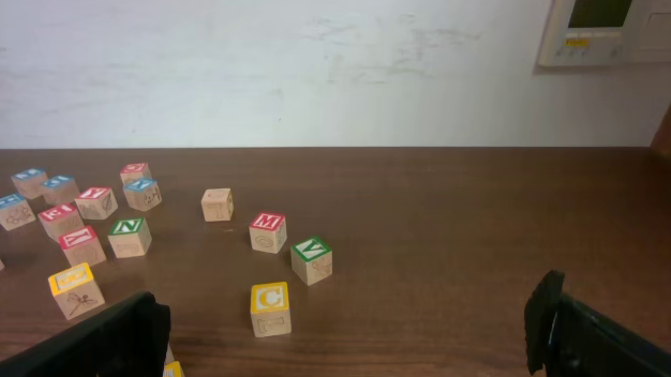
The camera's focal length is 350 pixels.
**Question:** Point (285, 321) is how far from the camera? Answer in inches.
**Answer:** 11.2

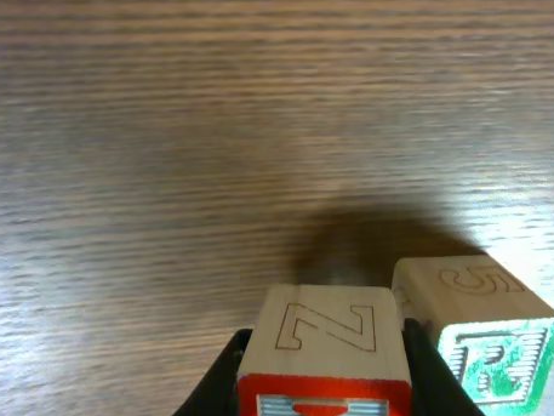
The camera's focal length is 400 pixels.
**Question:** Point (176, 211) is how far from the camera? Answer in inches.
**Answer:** 4.0

